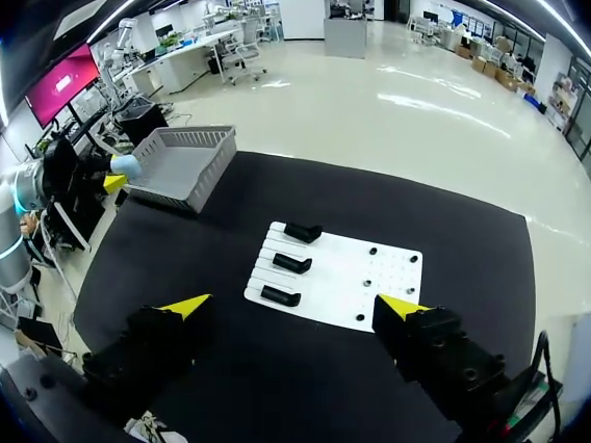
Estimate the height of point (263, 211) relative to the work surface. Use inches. 0.0 in
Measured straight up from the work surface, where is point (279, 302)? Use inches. 0.7 in
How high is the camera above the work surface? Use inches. 14.3 in
